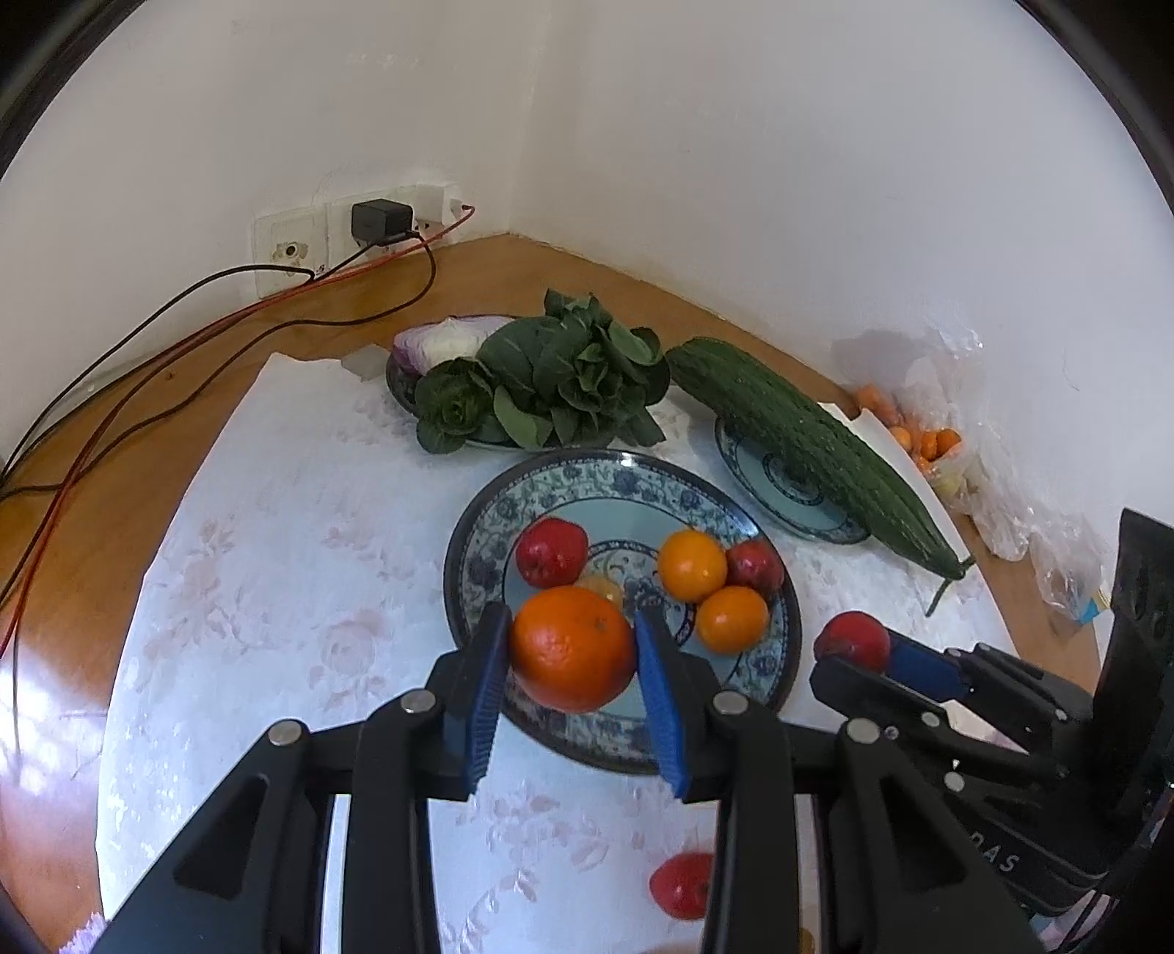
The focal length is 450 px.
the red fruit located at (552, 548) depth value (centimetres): 18.9
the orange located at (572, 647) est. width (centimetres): 3.1
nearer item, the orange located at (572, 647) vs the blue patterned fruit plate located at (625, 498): orange
